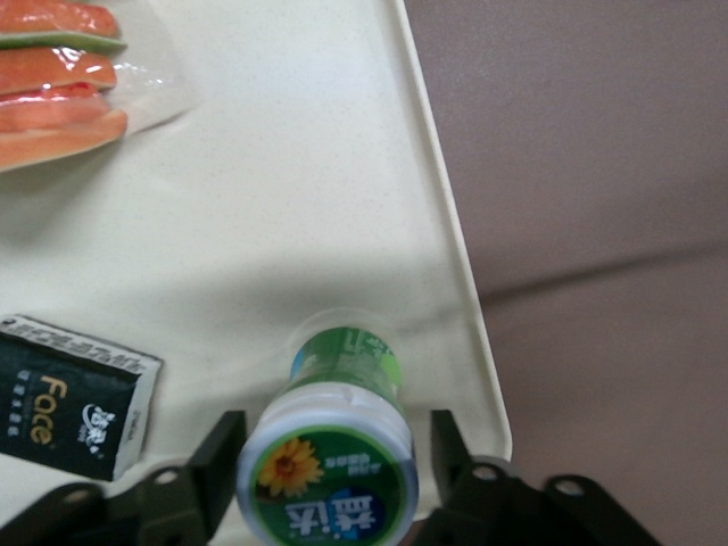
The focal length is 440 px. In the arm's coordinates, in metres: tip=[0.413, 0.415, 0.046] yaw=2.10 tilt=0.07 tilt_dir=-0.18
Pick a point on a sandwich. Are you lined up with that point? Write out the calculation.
Sandwich: pixel (61, 81)
Where the gripper would land: (341, 424)
Offset right in the picture ≈ -0.101 m
Offset up in the picture ≈ 0.123 m
Picture right, in the arm's axes = (cos(yaw), sin(yaw)) = (cos(2.10), sin(2.10)) = (-0.505, 0.863)
Picture up, in the arm's axes = (-sin(yaw), cos(yaw)) = (-0.863, -0.505)
Move = offset right × picture right + offset up × picture up = -0.101 × (-0.505, 0.863) + 0.123 × (-0.863, -0.505) = (-0.055, -0.149) m
Target = tip + move = (0.413, 0.415) + (-0.055, -0.149) = (0.358, 0.266) m
Length of the move = √((-0.055)² + (-0.149)²) = 0.159 m
Lined up (within 0.02 m)? 0.159 ≥ 0.02, so no
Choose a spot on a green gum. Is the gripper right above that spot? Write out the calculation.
Green gum: pixel (336, 455)
Where the gripper would land: (341, 424)
Offset right in the picture ≈ 0.002 m
Offset up in the picture ≈ 0.008 m, ignoring height (the point only appears below the landing spot because of the viewpoint)
Picture right, in the arm's axes = (cos(yaw), sin(yaw)) = (cos(2.10), sin(2.10)) = (-0.505, 0.863)
Picture up, in the arm's axes = (-sin(yaw), cos(yaw)) = (-0.863, -0.505)
Move = offset right × picture right + offset up × picture up = 0.002 × (-0.505, 0.863) + 0.008 × (-0.863, -0.505) = (-0.008, -0.002) m
Target = tip + move = (0.413, 0.415) + (-0.008, -0.002) = (0.405, 0.413) m
Length of the move = √((-0.008)² + (-0.002)²) = 0.008 m
Lined up (within 0.02 m)? 0.008 < 0.02, so yes
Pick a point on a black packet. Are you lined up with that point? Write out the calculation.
Black packet: pixel (68, 408)
Where the gripper would land: (341, 424)
Offset right in the picture ≈ -0.118 m
Offset up in the picture ≈ -0.006 m, ignoring height (the point only appears above the landing spot because of the viewpoint)
Picture right, in the arm's axes = (cos(yaw), sin(yaw)) = (cos(2.10), sin(2.10)) = (-0.505, 0.863)
Picture up, in the arm's axes = (-sin(yaw), cos(yaw)) = (-0.863, -0.505)
Move = offset right × picture right + offset up × picture up = -0.118 × (-0.505, 0.863) + (-0.006) × (-0.863, -0.505) = (0.065, -0.099) m
Target = tip + move = (0.413, 0.415) + (0.065, -0.099) = (0.478, 0.316) m
Length of the move = √(0.065² + (-0.099)²) = 0.118 m
Lined up (within 0.02 m)? 0.118 ≥ 0.02, so no
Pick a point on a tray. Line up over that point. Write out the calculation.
Tray: pixel (284, 205)
Where the gripper would land: (341, 424)
Offset right in the picture ≈ -0.029 m
Offset up in the picture ≈ 0.076 m
Picture right, in the arm's axes = (cos(yaw), sin(yaw)) = (cos(2.10), sin(2.10)) = (-0.505, 0.863)
Picture up, in the arm's axes = (-sin(yaw), cos(yaw)) = (-0.863, -0.505)
Move = offset right × picture right + offset up × picture up = -0.029 × (-0.505, 0.863) + 0.076 × (-0.863, -0.505) = (-0.051, -0.063) m
Target = tip + move = (0.413, 0.415) + (-0.051, -0.063) = (0.362, 0.352) m
Length of the move = √((-0.051)² + (-0.063)²) = 0.081 m
Lined up before the move (within 0.02 m)? 0.081 ≥ 0.02, so no
